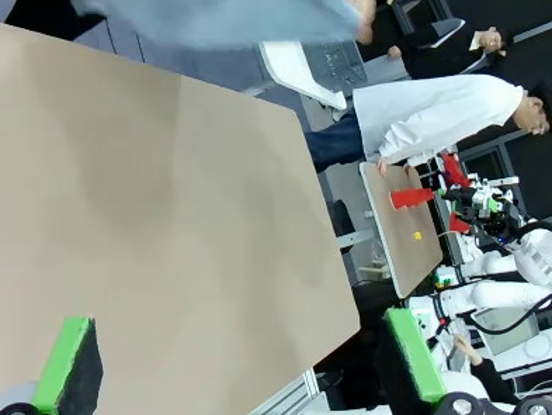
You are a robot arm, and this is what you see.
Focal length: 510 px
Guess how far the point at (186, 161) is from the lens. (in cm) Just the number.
82.5
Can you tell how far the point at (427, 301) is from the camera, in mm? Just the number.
2202
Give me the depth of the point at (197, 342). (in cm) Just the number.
70.6
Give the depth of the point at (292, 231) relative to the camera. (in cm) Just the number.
108.7
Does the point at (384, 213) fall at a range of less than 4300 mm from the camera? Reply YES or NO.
YES
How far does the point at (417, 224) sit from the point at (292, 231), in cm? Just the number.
158.9
